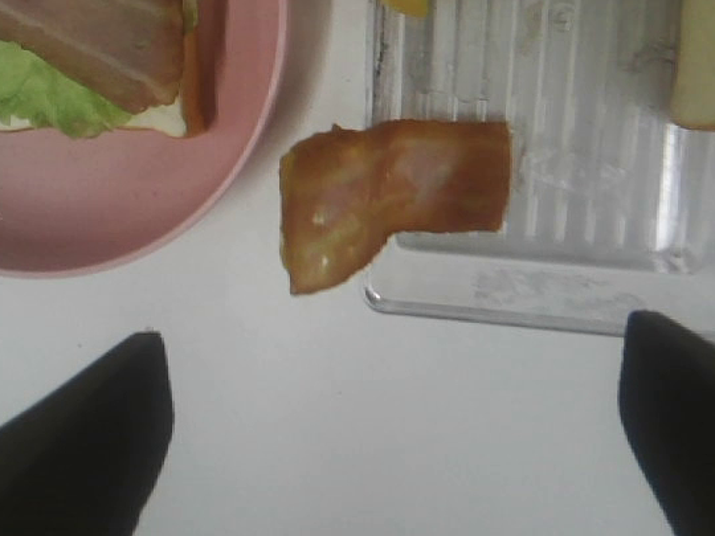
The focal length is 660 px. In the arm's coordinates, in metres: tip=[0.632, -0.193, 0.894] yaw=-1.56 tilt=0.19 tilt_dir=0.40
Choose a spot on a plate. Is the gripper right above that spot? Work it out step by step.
Plate: at (56, 204)
Where the gripper would land: (401, 221)
Gap right in the image ≈ -0.137 m
Gap up in the image ≈ 0.000 m
Image right, in the arm's axes = (cos(yaw), sin(yaw)) = (cos(-1.56), sin(-1.56)) = (0.011, -1.000)
Image up, in the arm's axes = (-sin(yaw), cos(yaw)) = (1.000, 0.011)
Move = gap right × image right + gap up × image up = -0.137 × (0.011, -1.000) + 0.000 × (1.000, 0.011) = (-0.002, 0.137) m
Target = tip + move = (0.632, -0.193) + (-0.002, 0.137) = (0.630, -0.056) m
Distance to move = √((-0.002)² + 0.137²) = 0.137 m
Lined up (within 0.02 m)? 0.137 ≥ 0.02, so no
